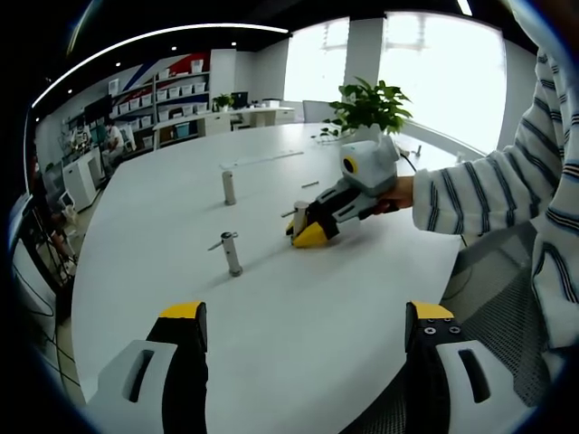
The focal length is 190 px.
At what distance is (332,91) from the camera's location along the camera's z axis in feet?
8.99

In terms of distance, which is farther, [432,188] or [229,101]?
[229,101]

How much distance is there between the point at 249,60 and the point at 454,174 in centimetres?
592.7

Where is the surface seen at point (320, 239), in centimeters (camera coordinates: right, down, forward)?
(2.5, 2.6, 26.6)

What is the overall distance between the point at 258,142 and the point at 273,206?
20.80 inches

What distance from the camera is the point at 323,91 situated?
2.88 meters

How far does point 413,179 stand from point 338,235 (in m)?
0.15

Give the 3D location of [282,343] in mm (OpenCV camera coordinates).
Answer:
(-21, 125, 166)

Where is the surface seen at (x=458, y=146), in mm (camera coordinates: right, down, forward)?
(1804, -860, 1557)

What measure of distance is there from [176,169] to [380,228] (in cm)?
61.0

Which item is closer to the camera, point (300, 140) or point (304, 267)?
point (304, 267)

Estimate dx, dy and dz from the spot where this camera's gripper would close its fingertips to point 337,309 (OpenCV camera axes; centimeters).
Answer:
(3.7, 4.4, 8.7)

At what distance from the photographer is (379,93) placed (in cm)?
77.8

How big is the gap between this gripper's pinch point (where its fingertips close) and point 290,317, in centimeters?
9.1

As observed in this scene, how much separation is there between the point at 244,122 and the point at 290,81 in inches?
56.82

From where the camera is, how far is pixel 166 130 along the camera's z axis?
3.31m

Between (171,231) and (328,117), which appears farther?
(328,117)

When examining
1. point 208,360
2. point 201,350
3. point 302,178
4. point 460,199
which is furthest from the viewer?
point 302,178

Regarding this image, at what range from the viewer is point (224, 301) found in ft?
0.65

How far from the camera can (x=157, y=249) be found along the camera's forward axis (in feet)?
0.80

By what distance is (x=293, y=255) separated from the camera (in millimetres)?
269

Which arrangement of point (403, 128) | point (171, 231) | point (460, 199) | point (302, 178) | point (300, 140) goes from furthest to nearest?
1. point (403, 128)
2. point (300, 140)
3. point (302, 178)
4. point (171, 231)
5. point (460, 199)

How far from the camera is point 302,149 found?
2.287 ft

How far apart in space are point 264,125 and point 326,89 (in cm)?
130.6

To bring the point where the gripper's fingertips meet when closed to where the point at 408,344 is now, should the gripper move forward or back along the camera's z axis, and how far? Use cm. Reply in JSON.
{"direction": "back", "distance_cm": 4.1}

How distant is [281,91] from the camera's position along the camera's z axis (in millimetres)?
3658

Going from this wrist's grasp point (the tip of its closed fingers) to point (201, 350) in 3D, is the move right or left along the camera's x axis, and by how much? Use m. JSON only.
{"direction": "left", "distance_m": 0.050}
